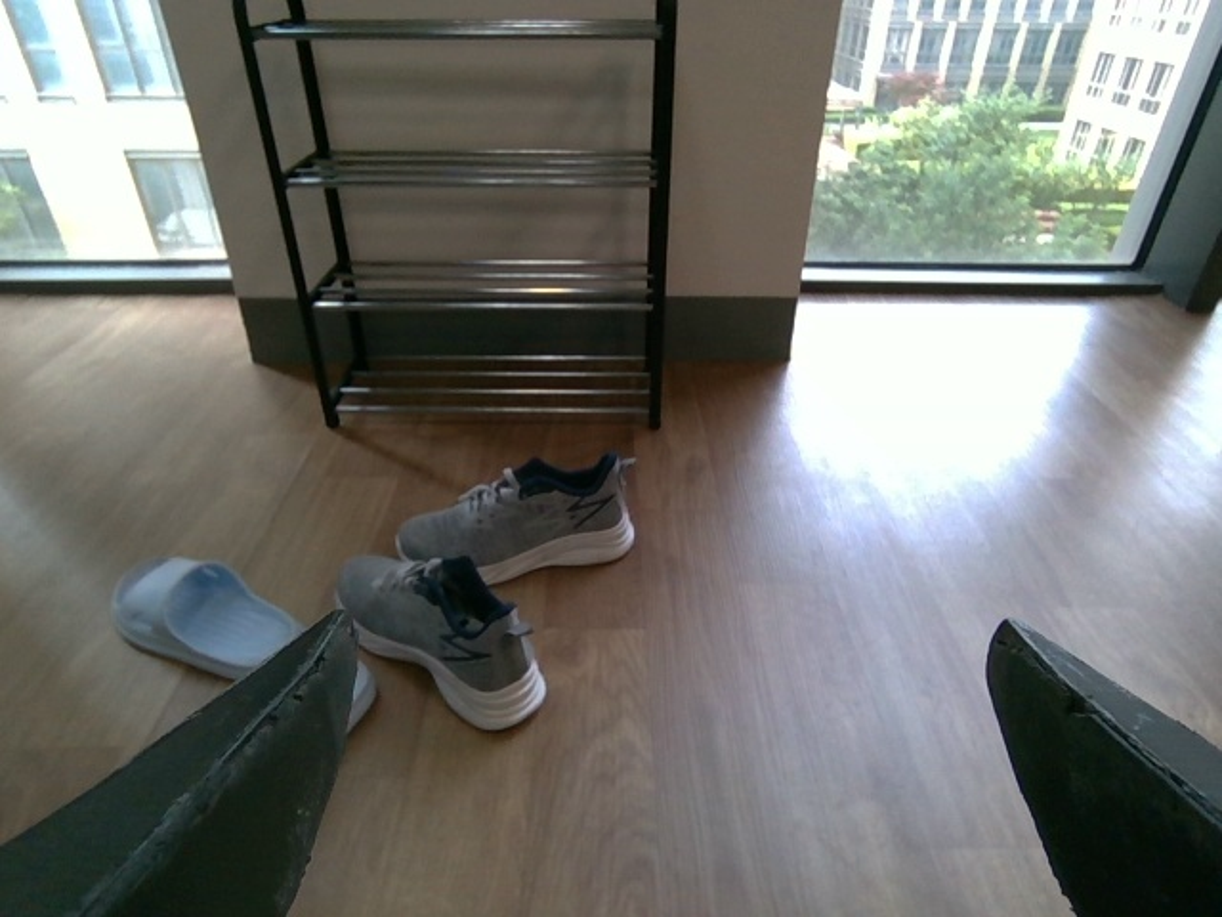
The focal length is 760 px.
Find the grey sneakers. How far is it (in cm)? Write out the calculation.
Location: (522, 526)
Endpoints: (398, 544), (625, 500)
Size in the image = √((625 − 398)² + (544 − 500)²) = 231 px
Real size ≈ 24.9 cm
Distance = focal length × real size ÷ size in the image = 760 × 24.9 ÷ 231 = 81.9 cm
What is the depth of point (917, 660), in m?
0.758
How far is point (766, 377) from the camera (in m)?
1.295
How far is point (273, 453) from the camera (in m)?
1.071
